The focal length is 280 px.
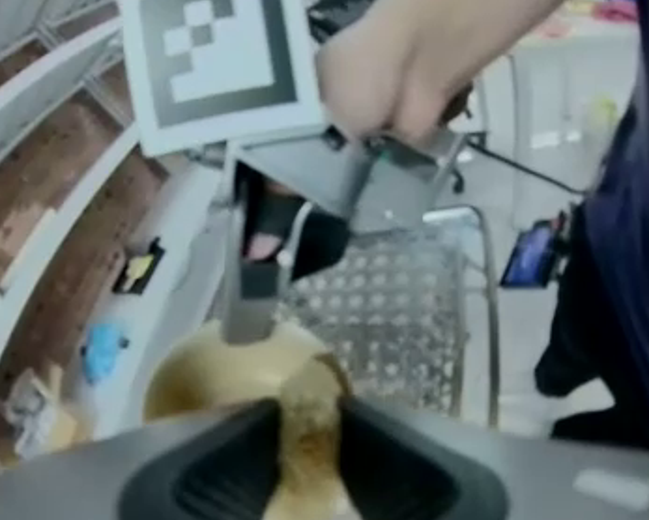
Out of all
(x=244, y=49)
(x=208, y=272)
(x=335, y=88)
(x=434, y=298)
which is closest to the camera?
(x=244, y=49)

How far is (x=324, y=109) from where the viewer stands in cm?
9.2

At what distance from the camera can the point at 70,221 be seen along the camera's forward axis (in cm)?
64.7

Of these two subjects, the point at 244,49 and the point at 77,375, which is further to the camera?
the point at 77,375

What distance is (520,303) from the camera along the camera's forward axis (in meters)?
0.911

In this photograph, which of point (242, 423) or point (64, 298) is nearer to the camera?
point (242, 423)

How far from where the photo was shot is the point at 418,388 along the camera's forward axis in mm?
374

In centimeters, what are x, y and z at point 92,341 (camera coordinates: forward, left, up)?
(80.7, 83.1, -29.7)

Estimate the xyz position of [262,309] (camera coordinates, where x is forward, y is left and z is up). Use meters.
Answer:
(0.147, 0.033, -0.027)

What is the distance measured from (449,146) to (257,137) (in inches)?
3.97

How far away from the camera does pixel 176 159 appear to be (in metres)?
1.645

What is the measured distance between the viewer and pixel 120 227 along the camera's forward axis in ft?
4.459

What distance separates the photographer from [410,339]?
1.386 ft

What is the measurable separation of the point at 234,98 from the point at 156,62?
31 millimetres

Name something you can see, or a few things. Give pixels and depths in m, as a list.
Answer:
- yellowish sponge [307,459]: 0.101 m
- bowl [223,376]: 0.174 m

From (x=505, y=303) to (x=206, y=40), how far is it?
1.137 m

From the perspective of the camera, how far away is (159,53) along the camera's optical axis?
72 mm

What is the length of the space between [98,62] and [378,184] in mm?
1880
